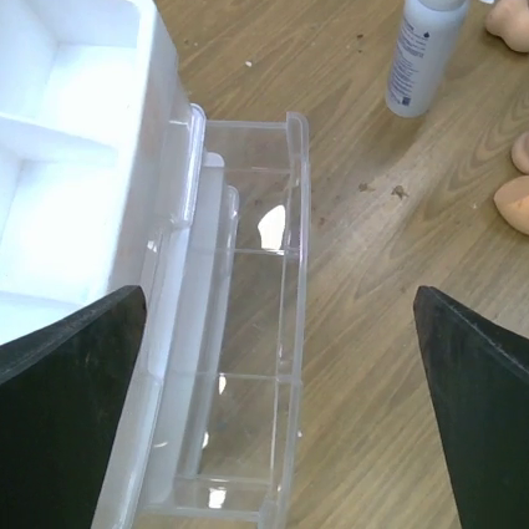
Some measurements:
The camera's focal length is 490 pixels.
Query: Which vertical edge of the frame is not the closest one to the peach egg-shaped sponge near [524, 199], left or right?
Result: Left.
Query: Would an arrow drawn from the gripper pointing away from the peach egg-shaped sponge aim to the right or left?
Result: Left.
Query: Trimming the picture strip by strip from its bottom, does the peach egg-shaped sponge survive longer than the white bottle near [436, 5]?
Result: No.
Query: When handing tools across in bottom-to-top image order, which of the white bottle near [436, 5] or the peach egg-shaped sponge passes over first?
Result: The peach egg-shaped sponge.
